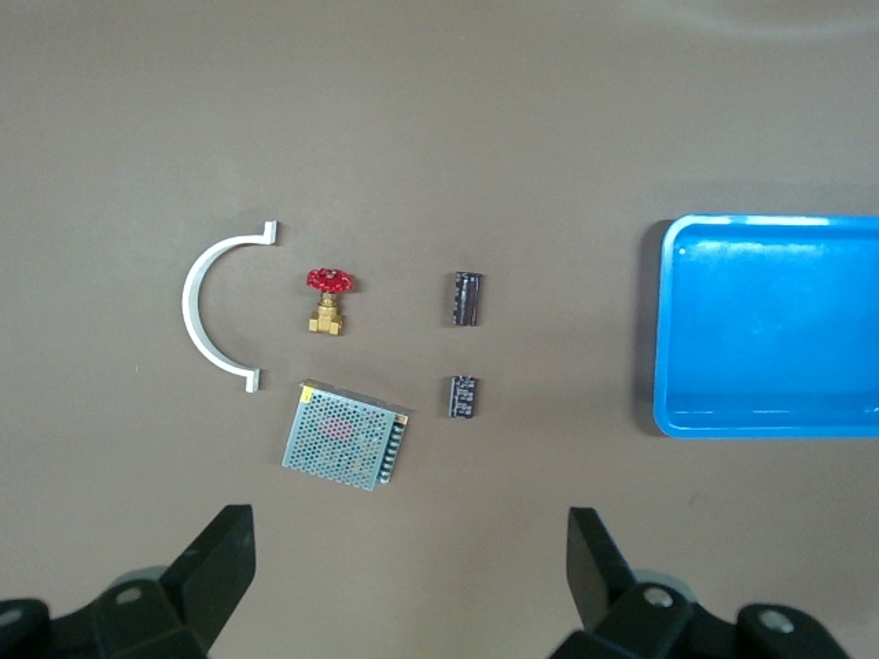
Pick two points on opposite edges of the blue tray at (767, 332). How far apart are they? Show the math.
Real span ≈ 26.1 cm
Edges: (766, 217), (766, 437)
Apparent span = 437 − 217 = 220 px
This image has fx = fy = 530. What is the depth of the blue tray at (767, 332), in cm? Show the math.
Depth = focal length × real span ÷ apparent span = 530 × 26.1 ÷ 220 = 62.9 cm
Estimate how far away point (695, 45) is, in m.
0.615
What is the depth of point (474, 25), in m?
0.605
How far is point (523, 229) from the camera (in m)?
0.631
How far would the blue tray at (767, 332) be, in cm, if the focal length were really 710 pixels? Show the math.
Depth = focal length × real span ÷ apparent span = 710 × 26.1 ÷ 220 = 84.2 cm
